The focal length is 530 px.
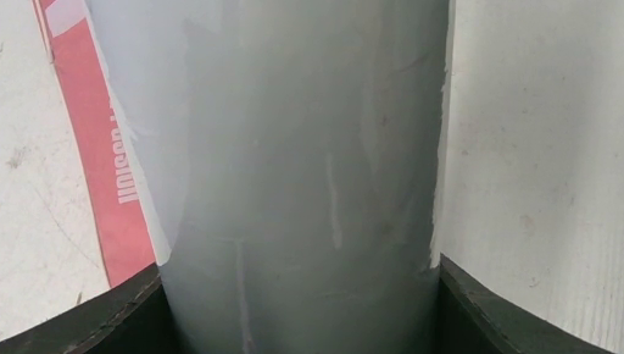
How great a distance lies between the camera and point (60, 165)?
40.3cm

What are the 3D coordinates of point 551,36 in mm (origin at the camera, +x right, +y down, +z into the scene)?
(140, -82, 305)

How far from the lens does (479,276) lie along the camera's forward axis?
288 millimetres

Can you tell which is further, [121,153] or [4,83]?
[4,83]

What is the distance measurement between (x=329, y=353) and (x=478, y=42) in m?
0.266

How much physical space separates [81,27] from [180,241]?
0.374 metres

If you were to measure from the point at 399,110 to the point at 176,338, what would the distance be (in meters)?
0.074

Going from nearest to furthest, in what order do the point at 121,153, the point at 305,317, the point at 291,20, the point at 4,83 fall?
1. the point at 291,20
2. the point at 305,317
3. the point at 121,153
4. the point at 4,83

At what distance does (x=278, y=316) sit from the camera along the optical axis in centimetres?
9.4

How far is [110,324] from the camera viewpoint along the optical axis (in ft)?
0.299

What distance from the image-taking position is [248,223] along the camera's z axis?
85mm

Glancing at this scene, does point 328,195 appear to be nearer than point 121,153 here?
Yes

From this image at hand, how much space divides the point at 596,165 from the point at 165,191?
0.863 ft

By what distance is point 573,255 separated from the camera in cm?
27.5

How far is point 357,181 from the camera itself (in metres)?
0.084

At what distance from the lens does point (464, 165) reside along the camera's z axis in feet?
0.998

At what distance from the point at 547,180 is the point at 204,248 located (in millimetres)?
248

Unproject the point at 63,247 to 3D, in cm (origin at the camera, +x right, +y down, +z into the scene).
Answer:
(-17.9, 5.1, 38.5)

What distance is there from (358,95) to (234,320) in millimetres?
47

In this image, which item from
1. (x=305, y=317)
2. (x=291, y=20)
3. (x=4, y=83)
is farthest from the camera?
(x=4, y=83)

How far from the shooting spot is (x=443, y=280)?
0.117 meters

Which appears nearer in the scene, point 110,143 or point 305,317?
point 305,317

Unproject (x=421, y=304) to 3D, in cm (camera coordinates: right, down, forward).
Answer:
(2.3, 2.6, 10.7)
